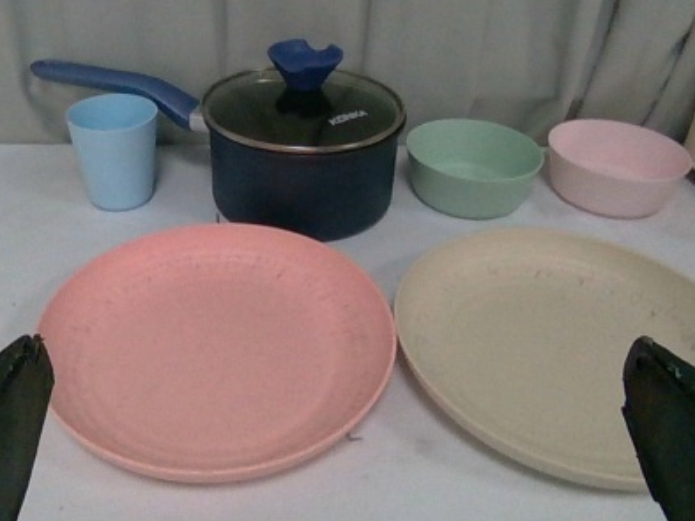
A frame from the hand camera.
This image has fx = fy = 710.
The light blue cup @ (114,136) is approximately 6 centimeters in width.
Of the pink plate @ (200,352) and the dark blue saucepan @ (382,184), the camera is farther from the dark blue saucepan.
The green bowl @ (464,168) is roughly 11 centimeters across.
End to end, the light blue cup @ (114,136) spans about 10 centimeters.
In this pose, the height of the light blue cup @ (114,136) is 8 centimeters.
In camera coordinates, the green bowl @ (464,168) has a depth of 67 centimeters.
